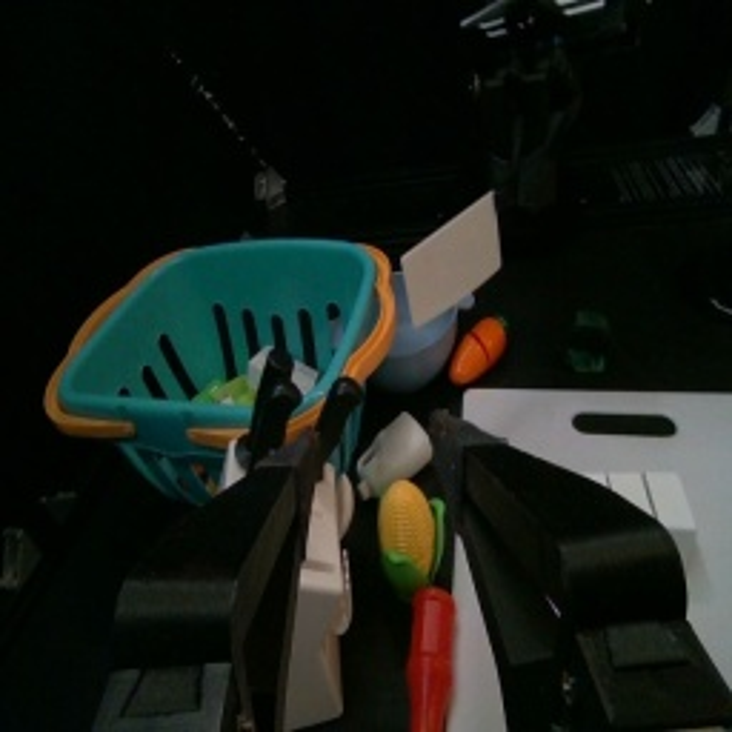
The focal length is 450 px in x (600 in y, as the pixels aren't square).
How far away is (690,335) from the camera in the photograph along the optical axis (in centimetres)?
40.3

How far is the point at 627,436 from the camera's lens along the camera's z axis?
0.35 m

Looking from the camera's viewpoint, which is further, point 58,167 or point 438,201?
point 438,201

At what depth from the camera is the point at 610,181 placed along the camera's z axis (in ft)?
1.91

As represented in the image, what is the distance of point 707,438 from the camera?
335mm

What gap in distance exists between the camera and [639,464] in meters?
0.33

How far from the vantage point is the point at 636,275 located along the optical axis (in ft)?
1.53

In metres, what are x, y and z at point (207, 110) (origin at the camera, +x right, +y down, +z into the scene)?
(-0.240, -0.293, 0.669)

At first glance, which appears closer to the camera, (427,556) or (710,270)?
(427,556)

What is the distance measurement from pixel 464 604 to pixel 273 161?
634 mm

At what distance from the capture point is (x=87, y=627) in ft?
1.05

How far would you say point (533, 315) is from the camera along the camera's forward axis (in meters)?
0.45

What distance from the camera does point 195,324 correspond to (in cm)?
42.0

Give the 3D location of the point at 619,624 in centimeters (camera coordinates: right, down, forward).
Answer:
(4.1, 3.1, 7.2)

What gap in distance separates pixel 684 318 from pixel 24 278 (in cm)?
63.0

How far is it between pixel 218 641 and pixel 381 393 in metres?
0.35

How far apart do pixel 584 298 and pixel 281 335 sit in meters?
0.31

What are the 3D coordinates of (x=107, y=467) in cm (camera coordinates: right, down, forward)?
(-24.3, 6.9, 41.7)

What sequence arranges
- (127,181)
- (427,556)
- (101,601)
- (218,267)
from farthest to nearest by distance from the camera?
(127,181)
(218,267)
(101,601)
(427,556)

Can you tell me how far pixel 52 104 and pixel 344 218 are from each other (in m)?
0.35

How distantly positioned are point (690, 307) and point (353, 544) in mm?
364

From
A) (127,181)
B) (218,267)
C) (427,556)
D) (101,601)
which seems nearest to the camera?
(427,556)

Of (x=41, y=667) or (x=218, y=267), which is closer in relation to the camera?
(x=41, y=667)
